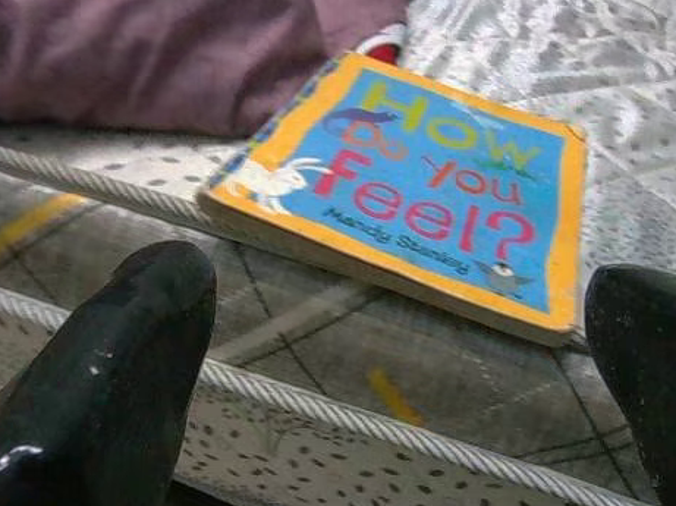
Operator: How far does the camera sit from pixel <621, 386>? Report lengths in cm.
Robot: Approx. 8.9 centimeters.
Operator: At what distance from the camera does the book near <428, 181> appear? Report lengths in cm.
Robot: Approx. 29.8 centimeters.
